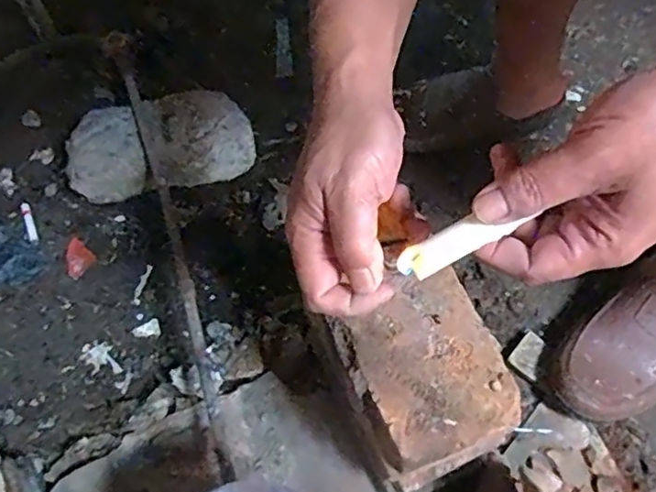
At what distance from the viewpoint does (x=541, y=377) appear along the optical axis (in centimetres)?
64.7

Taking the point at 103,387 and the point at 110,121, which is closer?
the point at 103,387

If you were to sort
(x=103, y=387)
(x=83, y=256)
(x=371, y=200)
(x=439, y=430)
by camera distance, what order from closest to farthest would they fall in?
(x=371, y=200) < (x=439, y=430) < (x=103, y=387) < (x=83, y=256)

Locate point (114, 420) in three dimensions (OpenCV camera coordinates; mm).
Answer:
(-212, 173, 596)

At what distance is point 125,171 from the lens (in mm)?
711

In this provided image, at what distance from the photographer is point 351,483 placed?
1.778 feet

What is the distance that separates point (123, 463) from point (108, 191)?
327 millimetres

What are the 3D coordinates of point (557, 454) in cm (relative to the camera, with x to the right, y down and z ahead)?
(23.1, 21.1, 60.7)

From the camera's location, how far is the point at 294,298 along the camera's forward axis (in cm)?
66.9

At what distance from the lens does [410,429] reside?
41.7 centimetres

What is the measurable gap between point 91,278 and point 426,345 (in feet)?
1.406

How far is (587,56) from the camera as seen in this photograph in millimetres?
914

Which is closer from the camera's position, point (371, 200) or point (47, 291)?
point (371, 200)

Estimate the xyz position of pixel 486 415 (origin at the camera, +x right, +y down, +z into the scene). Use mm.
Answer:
(110, 118, 418)

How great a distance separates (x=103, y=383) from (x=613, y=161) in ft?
1.793

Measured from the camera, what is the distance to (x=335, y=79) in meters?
0.333

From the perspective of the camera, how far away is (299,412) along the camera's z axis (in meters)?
0.590

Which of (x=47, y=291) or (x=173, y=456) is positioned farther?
(x=47, y=291)

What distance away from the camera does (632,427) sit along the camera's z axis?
2.113ft

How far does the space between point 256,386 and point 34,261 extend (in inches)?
11.93

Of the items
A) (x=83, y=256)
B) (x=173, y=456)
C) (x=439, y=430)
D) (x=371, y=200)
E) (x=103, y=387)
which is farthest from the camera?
(x=83, y=256)

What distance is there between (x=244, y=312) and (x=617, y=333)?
39.8 centimetres

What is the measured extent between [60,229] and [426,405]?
19.96 inches
